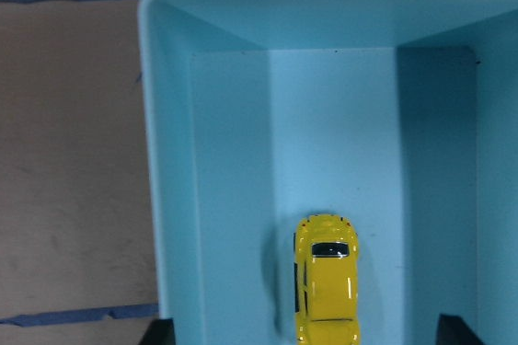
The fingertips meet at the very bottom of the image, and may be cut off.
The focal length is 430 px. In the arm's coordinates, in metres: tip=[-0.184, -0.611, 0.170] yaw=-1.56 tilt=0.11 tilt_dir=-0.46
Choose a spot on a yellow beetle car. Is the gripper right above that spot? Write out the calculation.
Yellow beetle car: at (326, 237)
Spot straight below the gripper: (277, 251)
Error right in the image ≈ 0.031 m
Error up in the image ≈ 0.015 m
Image right, in the arm's axes = (cos(yaw), sin(yaw)) = (cos(-1.56), sin(-1.56)) = (0.011, -1.000)
Image up, in the arm's axes = (-sin(yaw), cos(yaw)) = (1.000, 0.011)
Move = error right × image right + error up × image up = 0.031 × (0.011, -1.000) + 0.015 × (1.000, 0.011) = (0.015, -0.031) m
Goal = tip + move = (-0.184, -0.611) + (0.015, -0.031) = (-0.169, -0.642) m
Length of the move = √(0.015² + (-0.031)²) = 0.034 m
Lined up (within 0.02 m)? 0.034 ≥ 0.02, so no
